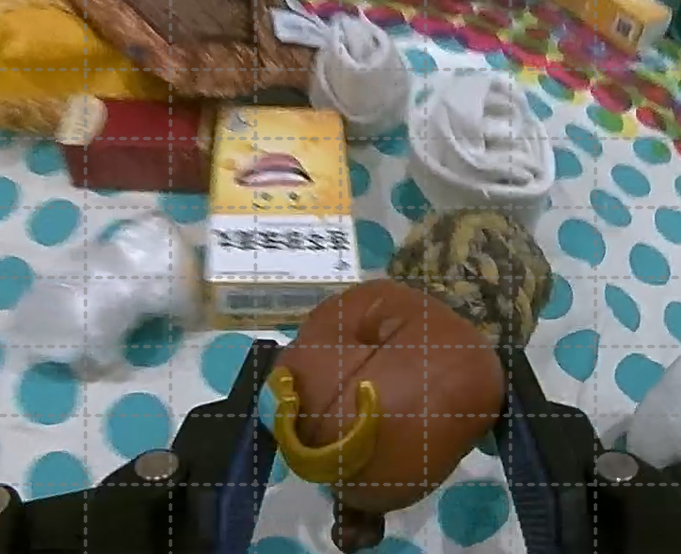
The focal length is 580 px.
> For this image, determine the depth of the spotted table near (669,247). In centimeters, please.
25.3
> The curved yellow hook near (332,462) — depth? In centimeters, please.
8.6
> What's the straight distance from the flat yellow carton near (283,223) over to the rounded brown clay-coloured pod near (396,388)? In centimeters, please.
12.1
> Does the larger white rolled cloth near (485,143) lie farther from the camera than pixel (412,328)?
Yes.
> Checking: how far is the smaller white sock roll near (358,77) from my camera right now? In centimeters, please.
21.4
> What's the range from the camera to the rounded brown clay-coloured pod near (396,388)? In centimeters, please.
8.9
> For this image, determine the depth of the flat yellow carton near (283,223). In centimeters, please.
20.1
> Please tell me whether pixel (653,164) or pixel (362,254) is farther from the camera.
pixel (653,164)
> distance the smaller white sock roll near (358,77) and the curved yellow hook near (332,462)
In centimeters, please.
16.5
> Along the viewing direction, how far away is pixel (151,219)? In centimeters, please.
18.9
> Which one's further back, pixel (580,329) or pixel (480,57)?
pixel (480,57)
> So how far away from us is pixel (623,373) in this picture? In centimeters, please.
21.3
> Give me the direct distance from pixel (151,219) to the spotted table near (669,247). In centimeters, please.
23.4
